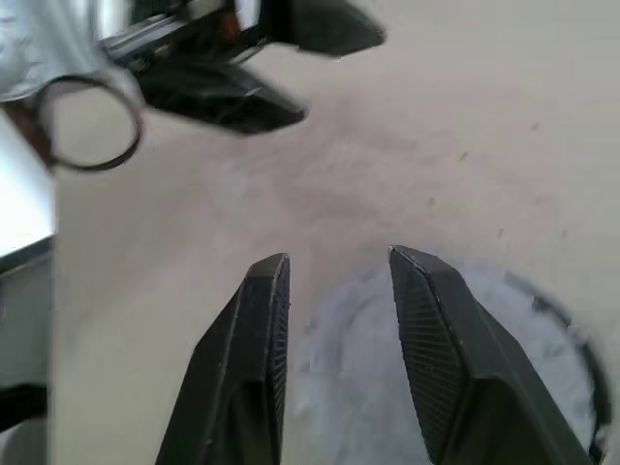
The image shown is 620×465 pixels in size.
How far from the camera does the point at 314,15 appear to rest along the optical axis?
0.588ft

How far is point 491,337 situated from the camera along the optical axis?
0.06 meters

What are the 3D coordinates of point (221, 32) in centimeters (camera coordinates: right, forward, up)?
(-3.7, 16.9, 8.9)

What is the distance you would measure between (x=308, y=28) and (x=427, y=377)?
0.558 ft

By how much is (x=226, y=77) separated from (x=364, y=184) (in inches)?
4.71

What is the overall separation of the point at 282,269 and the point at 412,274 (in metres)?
0.03

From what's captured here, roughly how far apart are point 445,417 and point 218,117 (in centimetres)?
13.0

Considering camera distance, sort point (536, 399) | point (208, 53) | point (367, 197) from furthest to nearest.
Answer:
1. point (367, 197)
2. point (208, 53)
3. point (536, 399)

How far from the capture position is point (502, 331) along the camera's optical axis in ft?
0.21

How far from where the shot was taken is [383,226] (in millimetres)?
212

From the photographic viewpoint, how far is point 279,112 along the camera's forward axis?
5.90 inches

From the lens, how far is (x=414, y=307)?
7.7 centimetres

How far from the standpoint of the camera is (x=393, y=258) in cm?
9.9

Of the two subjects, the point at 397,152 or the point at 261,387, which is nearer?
the point at 261,387

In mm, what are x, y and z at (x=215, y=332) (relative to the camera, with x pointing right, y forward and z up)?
(-16, 68, -18)

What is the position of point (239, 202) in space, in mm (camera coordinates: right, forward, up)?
(-41, 242, 19)

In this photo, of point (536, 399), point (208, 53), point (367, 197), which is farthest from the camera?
point (367, 197)

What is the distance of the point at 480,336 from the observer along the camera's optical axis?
0.06 metres

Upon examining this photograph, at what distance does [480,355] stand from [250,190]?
0.20 meters

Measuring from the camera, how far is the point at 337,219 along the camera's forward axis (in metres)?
0.22

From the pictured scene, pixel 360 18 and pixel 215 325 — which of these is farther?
pixel 360 18

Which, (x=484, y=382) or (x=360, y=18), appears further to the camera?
(x=360, y=18)
